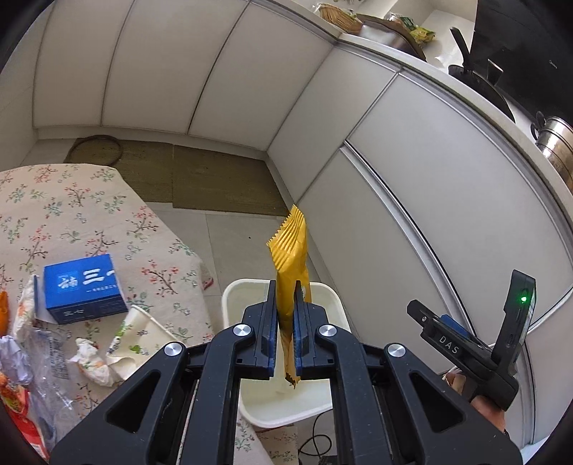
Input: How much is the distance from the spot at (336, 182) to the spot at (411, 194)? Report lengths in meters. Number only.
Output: 0.262
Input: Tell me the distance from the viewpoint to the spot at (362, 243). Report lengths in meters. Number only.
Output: 0.594
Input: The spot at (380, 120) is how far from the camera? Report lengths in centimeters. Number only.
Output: 53.5
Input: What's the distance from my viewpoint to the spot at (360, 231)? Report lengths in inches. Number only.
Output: 23.7
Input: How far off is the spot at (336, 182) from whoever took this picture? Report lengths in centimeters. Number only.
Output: 68.0
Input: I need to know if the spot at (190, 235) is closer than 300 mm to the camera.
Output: no
